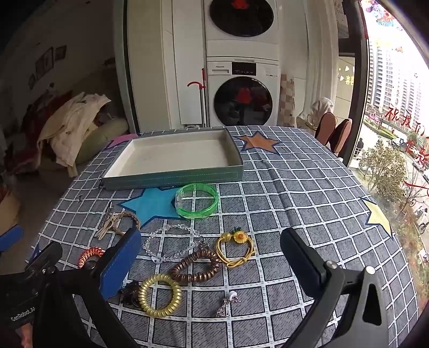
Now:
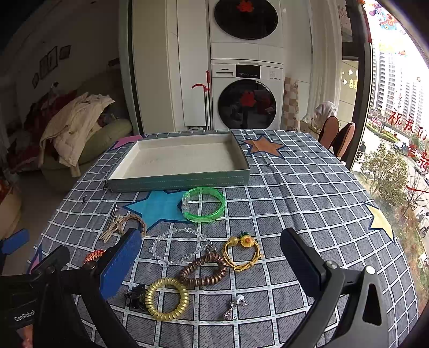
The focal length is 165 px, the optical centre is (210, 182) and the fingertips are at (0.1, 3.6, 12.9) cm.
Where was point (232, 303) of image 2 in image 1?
[224, 299]
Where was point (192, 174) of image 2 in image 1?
[186, 170]
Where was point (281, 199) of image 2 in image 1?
[275, 195]
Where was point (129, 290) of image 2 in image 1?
[123, 286]
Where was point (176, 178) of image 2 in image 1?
[170, 175]
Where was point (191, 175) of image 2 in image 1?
[185, 171]
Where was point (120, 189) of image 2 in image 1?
[115, 187]
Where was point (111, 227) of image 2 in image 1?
[106, 225]
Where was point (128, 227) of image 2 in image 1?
[124, 225]
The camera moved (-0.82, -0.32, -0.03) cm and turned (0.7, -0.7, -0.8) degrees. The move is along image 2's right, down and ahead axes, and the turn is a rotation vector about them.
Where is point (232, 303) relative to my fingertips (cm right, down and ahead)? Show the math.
Match in image 1: (224, 299)
Lens distortion: too large to triangulate
Depth by eye: about 14.7 cm
Right of the camera: about 2.5 cm
Down from the camera: about 13.5 cm
From the fingertips = (right, down, depth) - fingertips = (2.5, 13.5, 14.7) - (0.1, 3.6, 12.9) = (2.4, 9.9, 1.8) cm
Between the fingers? no
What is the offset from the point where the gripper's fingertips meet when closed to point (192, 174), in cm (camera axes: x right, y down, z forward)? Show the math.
Match in image 1: (186, 170)
Lens distortion: small
With the camera's turn undone = (186, 170) rotated by (-0.7, 0.7, 0.8) degrees = (188, 172)
Shift in x = 188 - 192 = -4 px, too small to triangulate
Depth by eye: about 29.5 cm
Right of the camera = (x - centre x) * depth / focal length = (192 - 210) * 29.5 / 165 = -3.2 cm
Down from the camera = (y - centre y) * depth / focal length = (174 - 182) * 29.5 / 165 = -1.4 cm
From the fingertips = (right, down, depth) - fingertips = (-3.2, -1.4, 29.5) - (0.1, 3.6, 12.9) = (-3.3, -5.0, 16.6) cm
Between the fingers? no
